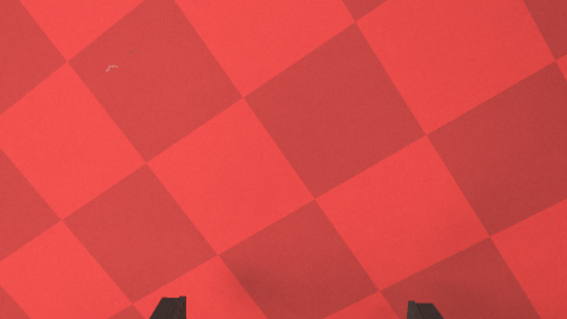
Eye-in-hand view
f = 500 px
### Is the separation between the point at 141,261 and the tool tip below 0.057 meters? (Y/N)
N

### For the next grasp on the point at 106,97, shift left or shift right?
left

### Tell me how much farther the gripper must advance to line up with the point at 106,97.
3.4 centimeters

